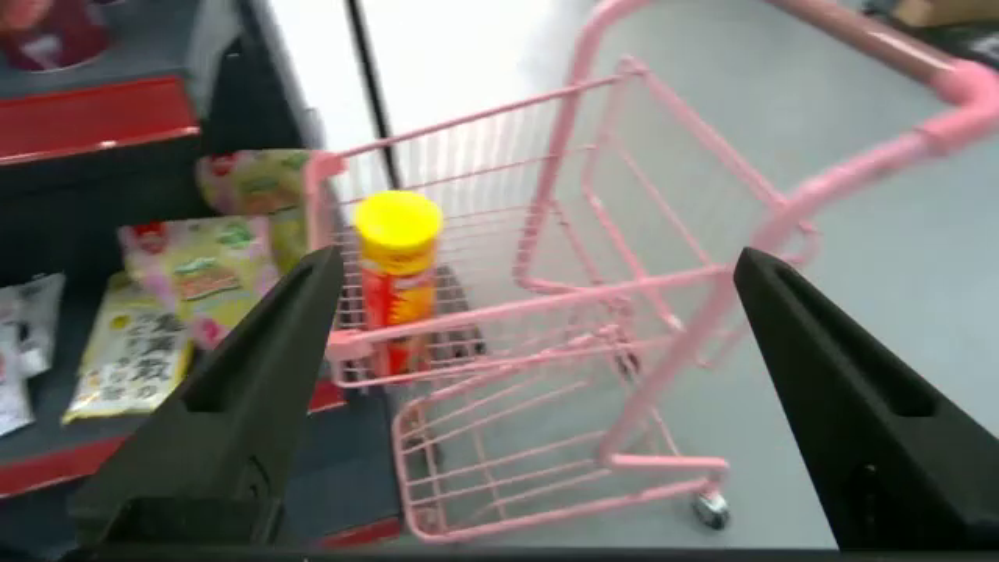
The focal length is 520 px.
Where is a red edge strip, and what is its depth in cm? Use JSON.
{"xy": [60, 124], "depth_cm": 35.8}
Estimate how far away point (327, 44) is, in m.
2.406
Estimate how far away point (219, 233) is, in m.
0.596
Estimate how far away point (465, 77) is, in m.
2.336
